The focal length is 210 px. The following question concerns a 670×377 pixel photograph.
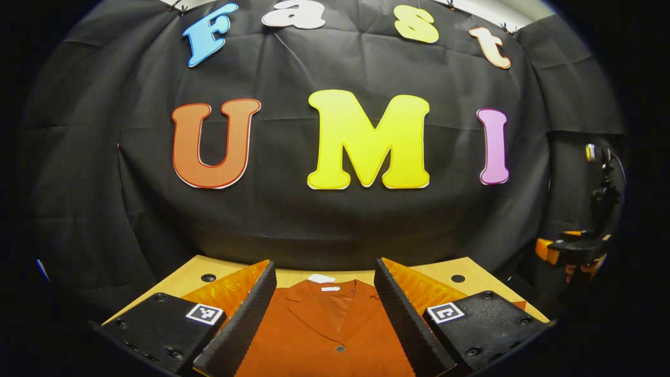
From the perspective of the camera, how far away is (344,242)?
58.3 centimetres

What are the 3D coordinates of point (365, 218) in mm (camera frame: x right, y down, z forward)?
(81, 94, 551)

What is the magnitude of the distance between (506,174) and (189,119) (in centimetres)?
106.1

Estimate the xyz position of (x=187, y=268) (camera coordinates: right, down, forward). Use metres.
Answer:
(-0.519, 0.335, 0.546)

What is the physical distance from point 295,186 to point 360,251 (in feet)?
0.977

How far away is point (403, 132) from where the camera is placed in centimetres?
50.8

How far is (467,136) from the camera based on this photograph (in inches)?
20.77

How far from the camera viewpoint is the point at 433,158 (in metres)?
0.525

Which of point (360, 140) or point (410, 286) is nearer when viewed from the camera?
point (410, 286)

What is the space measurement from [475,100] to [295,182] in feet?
2.119

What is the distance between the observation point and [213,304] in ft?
0.245

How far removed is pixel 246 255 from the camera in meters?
0.605

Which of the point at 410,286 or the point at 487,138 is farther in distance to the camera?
the point at 487,138

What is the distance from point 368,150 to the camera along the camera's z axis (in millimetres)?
508

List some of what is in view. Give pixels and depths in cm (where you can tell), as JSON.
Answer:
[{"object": "wooden table", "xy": [201, 271], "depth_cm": 55.1}, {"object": "rust-orange buttoned garment", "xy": [324, 344]}]

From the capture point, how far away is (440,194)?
537 mm

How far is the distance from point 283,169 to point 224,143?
0.192m

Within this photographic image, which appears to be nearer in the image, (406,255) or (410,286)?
(410,286)
